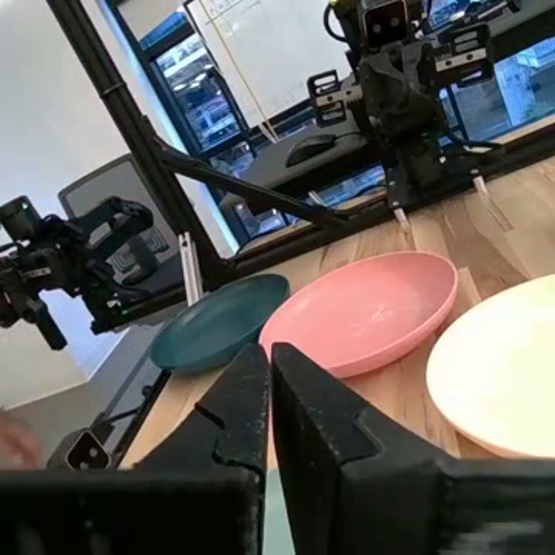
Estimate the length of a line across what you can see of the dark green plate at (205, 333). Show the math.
Physical size ≈ 19.2 cm
Opposite edges: (163, 368), (284, 277)
Size in pixels = √((284 - 163)² + (368 - 277)²) = 151 px
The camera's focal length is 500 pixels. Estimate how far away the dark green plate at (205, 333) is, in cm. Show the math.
Distance = focal length · physical size / size in pixels = 500 · 19.2 / 151 = 63.6 cm
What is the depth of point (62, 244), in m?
0.850
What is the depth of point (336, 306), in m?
0.576
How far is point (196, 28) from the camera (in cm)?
335.1
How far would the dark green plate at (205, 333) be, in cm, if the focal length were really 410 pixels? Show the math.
Distance = focal length · physical size / size in pixels = 410 · 19.2 / 151 = 52.1 cm
